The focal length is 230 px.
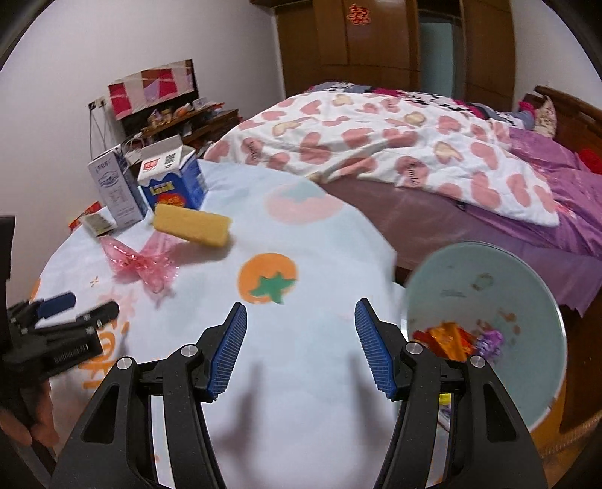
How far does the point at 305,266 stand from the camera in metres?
0.20

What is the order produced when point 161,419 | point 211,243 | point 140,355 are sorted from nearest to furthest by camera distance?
point 161,419, point 140,355, point 211,243

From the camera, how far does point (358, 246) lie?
0.22 meters

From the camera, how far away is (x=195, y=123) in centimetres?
188.5

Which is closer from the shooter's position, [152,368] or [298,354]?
[152,368]

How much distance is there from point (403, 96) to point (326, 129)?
42.17 inches

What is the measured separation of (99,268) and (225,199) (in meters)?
0.22

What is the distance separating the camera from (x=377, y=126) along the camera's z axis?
0.69 m

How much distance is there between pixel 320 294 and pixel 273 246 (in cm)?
7.1

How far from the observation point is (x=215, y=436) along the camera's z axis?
0.11 meters

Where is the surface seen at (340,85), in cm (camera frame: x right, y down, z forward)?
(35.3, -133.0, 155.5)

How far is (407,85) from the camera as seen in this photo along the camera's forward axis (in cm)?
218.2

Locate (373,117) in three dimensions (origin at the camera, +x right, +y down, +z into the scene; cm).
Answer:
(31.1, -53.1, 81.0)

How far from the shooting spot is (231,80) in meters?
2.41

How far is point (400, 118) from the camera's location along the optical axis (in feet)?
2.71

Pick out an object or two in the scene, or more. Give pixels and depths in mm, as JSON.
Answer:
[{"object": "yellow sponge", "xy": [192, 225], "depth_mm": 216}, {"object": "blue carton", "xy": [175, 181], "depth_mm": 272}, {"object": "crumpled pink cellophane wrapper", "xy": [139, 263], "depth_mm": 207}, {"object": "cluttered shelf", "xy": [177, 117], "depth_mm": 1625}, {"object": "heart-patterned quilt", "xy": [376, 139], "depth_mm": 639}, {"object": "white carton", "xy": [115, 192], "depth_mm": 277}]

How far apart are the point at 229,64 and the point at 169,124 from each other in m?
1.57

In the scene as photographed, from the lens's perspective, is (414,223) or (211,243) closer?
(211,243)
